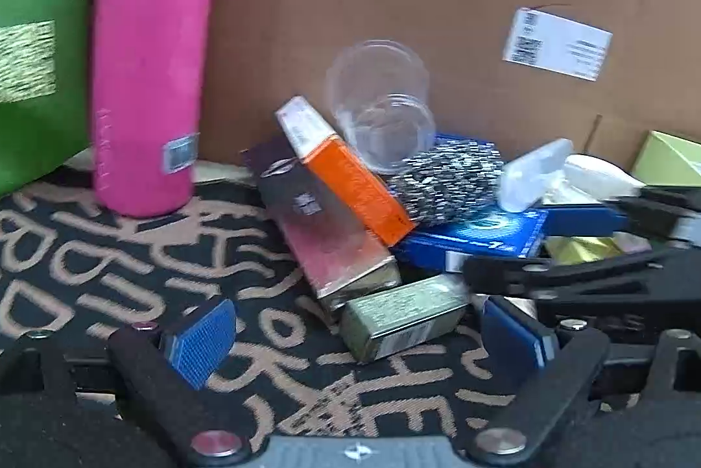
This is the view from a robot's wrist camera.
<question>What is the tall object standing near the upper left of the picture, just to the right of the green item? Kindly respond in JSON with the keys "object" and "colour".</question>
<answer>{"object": "tall cylindrical container resembling a bottle", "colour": "pink"}</answer>
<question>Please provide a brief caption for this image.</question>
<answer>Robotic gripper facing a cluttered pile of items</answer>
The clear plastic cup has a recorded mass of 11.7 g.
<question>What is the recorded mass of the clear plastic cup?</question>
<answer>The recorded mass of the clear plastic cup is 11.7 g.</answer>
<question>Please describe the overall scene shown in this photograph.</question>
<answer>A pile of small packages and assorted items, including a clear plastic cup, lies on a dark cloth printed with tan lettering. Dark gripper fingers with blue pads extend into the foreground, and a brown cardboard surface stands behind the items. A tall pink object and a green object are positioned on the left.</answer>
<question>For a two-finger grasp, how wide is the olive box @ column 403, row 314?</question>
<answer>0.028 meters</answer>
